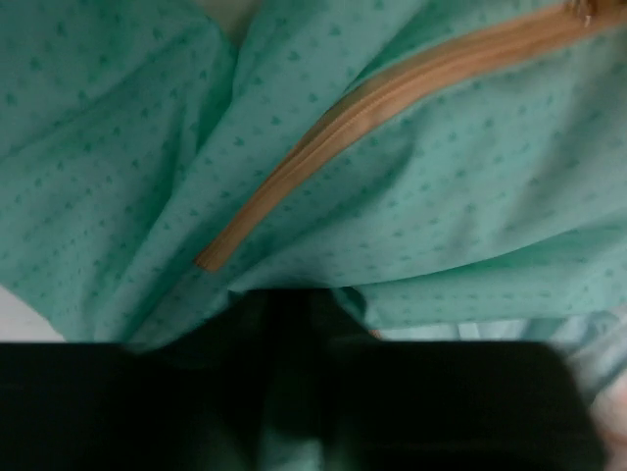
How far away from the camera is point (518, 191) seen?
110mm

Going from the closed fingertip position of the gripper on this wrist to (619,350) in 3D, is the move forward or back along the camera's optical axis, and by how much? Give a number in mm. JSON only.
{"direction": "forward", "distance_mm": 47}

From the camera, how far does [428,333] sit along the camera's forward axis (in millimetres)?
172

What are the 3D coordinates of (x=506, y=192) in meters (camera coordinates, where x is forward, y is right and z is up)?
(0.109, 0.057, 0.013)

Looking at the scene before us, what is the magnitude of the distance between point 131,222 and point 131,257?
0.012 m

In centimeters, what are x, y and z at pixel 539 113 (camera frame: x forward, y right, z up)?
(10.0, 6.2, 3.3)

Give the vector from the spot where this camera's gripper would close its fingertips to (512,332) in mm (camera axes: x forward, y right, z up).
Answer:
(32, 103, -27)

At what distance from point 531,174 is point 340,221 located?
0.056 m

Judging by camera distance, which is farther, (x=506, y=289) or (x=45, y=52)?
(x=506, y=289)

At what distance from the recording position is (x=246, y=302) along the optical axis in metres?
0.111

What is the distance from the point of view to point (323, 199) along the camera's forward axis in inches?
4.29

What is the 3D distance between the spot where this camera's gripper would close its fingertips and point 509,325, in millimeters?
108

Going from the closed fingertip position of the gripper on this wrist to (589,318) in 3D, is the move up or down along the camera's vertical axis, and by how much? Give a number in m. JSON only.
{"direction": "down", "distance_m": 0.021}

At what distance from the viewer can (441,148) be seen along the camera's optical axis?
0.327 ft

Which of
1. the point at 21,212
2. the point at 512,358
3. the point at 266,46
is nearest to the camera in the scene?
the point at 512,358

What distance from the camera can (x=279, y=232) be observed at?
11.4 centimetres

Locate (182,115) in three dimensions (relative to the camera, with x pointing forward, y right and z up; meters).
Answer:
(0.104, -0.034, 0.034)

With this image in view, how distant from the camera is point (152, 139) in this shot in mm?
108

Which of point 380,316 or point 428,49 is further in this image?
point 380,316

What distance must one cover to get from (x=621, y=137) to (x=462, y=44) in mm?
51

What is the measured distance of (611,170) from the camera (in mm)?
105

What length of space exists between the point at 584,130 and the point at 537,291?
0.173 ft

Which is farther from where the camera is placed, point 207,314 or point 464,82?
point 207,314

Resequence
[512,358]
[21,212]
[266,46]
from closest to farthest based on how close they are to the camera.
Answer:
[512,358] → [266,46] → [21,212]

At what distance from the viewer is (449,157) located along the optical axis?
101 mm

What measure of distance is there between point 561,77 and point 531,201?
0.110ft

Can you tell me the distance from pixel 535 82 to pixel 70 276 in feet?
0.496
